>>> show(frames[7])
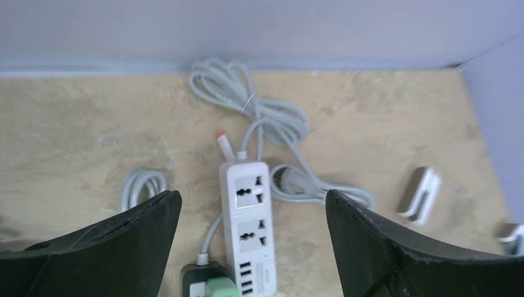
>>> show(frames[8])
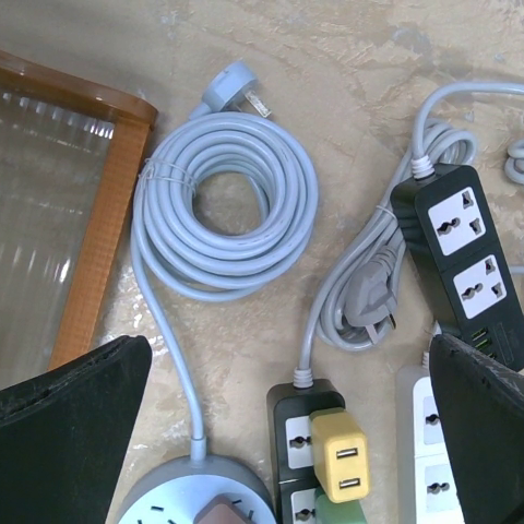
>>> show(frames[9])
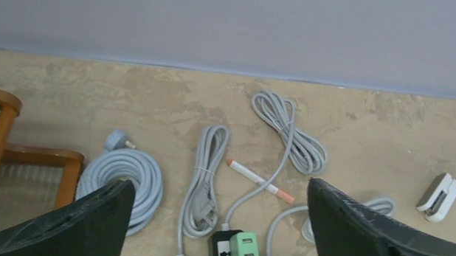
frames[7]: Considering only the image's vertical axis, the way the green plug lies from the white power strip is down.
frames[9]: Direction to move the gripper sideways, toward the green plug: right.
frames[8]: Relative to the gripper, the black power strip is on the right.
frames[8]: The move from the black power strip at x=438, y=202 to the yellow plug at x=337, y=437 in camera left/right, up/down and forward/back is 2.5 in to the left, 5.4 in down and 0.9 in back.
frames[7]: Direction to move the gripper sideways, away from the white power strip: right.
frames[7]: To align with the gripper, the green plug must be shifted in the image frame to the right.
